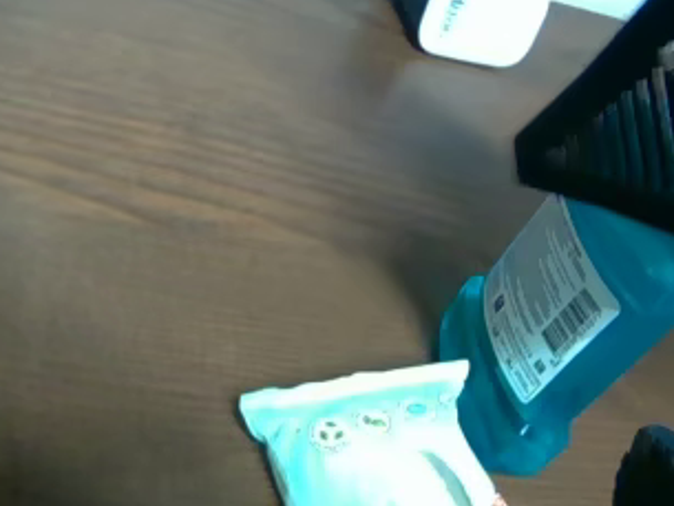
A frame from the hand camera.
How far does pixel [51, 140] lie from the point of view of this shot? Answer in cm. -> 31.1 cm
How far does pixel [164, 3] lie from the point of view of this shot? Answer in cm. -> 42.1 cm
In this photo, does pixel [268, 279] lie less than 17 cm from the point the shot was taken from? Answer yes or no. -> no
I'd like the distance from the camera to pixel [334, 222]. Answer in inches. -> 13.5 in
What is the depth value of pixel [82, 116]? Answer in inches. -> 13.0 in
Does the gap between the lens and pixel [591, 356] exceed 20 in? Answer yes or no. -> no
